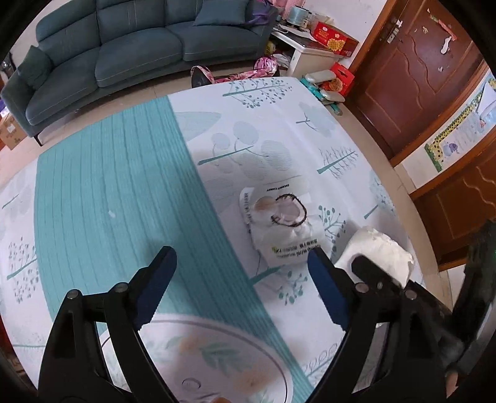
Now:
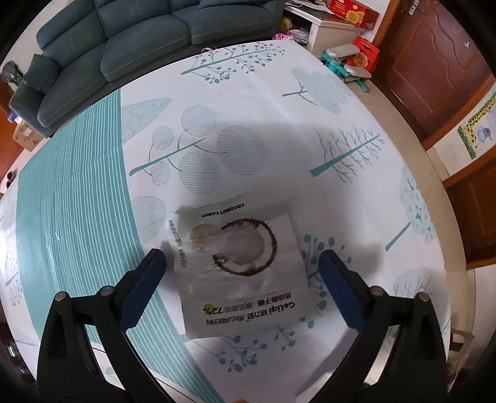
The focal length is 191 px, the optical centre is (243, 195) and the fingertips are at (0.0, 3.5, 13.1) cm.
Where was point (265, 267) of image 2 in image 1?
[301, 222]
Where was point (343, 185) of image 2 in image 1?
[335, 179]
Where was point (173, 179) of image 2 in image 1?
[235, 170]
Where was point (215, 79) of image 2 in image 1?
[250, 105]
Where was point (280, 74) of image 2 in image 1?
[292, 106]
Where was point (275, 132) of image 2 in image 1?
[294, 146]
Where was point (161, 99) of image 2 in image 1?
[212, 113]
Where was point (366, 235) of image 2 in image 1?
[352, 209]
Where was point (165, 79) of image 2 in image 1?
[211, 98]
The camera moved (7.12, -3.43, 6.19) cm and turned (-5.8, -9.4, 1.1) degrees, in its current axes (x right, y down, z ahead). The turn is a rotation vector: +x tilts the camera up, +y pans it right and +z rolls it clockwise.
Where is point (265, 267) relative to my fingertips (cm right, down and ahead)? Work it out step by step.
Same point in image 1: (301, 222)
Lens distortion: small
Corrected for the turn = (301, 222) rotated by (5.8, 9.4, -1.1) degrees = (337, 202)
Parallax in x = 337 - 265 = 72 px
Pixels from centre = 337 - 243 = 94 px
Depth = (focal length × move right - pixels from centre × move ahead) / parallax = (191 × 7.12 - 94 × 6.19) / 72 = (1359.92 - 581.86) / 72 = 778.06 / 72 = 10.8 cm
Right of the camera ≈ 1.3 cm
Down from the camera ≈ 4.3 cm
From the fingertips = (right, down, depth) - fingertips = (1.3, 4.3, 10.8) - (0.0, 3.5, 13.1) = (1.3, 0.8, -2.3) cm
Would the fingertips close on that exact spot? yes
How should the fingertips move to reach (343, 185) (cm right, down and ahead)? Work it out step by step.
Same point in image 1: (335, 179)
Lens distortion: too large to triangulate
Depth ≈ 12.6 cm
Right of the camera ≈ 7.3 cm
Down from the camera ≈ -0.7 cm
From the fingertips = (right, down, depth) - fingertips = (7.3, -0.7, 12.6) - (0.0, 3.5, 13.1) = (7.3, -4.2, -0.5) cm
Would the fingertips close on that exact spot? no
